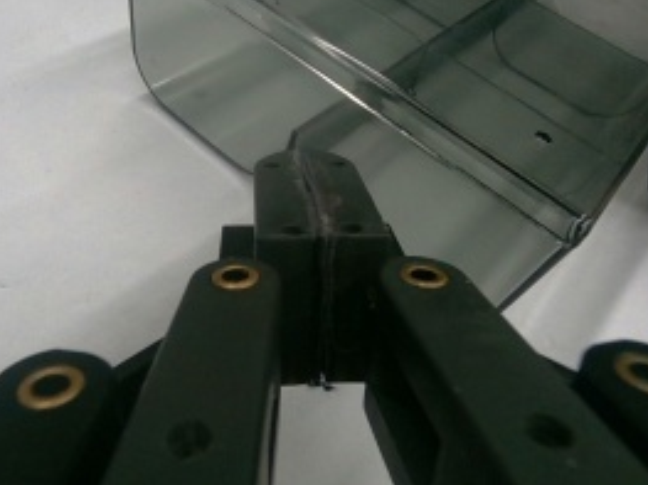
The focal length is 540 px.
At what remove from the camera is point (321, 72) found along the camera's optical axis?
10.8 centimetres

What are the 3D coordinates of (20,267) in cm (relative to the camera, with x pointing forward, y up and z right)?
(11.5, -0.6, -6.9)

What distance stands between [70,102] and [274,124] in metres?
0.066

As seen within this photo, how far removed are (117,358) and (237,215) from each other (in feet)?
0.159

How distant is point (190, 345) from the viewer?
0.203ft

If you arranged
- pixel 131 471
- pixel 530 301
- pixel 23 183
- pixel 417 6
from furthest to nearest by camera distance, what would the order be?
pixel 417 6 > pixel 530 301 > pixel 23 183 > pixel 131 471

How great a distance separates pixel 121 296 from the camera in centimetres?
11.8

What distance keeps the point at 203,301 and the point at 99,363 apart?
0.050 ft

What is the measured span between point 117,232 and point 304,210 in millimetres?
60

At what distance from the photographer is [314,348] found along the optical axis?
0.283 feet

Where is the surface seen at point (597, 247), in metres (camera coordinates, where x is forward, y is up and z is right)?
(0.168, -0.001, 0.081)

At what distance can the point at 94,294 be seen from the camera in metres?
0.116

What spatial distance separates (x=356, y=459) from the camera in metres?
0.112

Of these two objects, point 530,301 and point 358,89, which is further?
point 530,301

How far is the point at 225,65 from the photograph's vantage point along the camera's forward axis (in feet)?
0.412

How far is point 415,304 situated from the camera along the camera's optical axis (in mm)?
71

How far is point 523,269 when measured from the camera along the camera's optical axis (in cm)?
10.7

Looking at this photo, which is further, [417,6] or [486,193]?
[417,6]

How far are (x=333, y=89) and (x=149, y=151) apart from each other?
0.062 metres

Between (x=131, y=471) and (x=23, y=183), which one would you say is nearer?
(x=131, y=471)

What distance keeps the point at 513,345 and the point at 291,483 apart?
6.1cm

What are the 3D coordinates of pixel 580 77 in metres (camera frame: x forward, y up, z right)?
(0.210, 0.063, 0.096)

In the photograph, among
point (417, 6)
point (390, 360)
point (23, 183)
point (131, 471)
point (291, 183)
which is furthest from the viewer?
point (417, 6)
